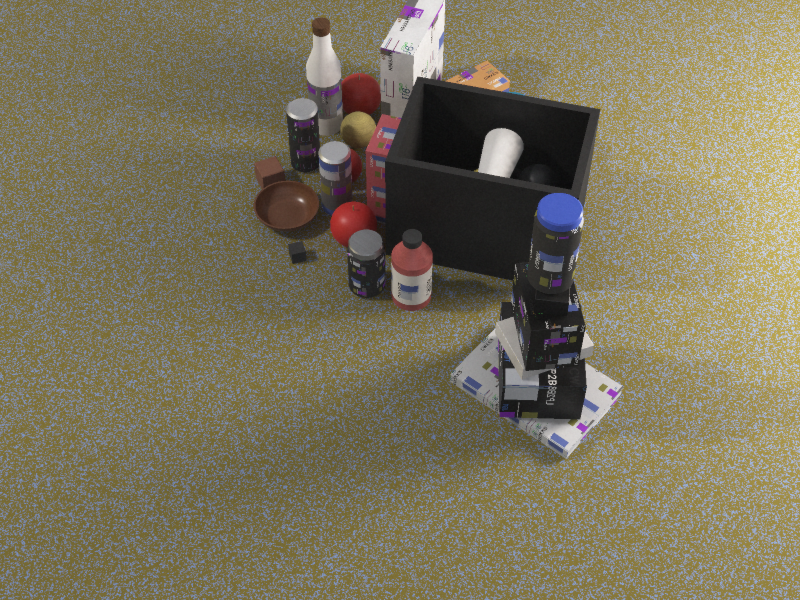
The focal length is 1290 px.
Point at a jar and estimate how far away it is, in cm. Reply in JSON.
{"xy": [555, 243], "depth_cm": 166.9}
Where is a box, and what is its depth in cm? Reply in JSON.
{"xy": [411, 52], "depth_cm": 216.0}
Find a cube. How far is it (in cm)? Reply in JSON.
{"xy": [269, 171], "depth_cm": 220.4}
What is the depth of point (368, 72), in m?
2.423
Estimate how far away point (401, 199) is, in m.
2.026
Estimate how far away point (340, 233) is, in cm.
210.4
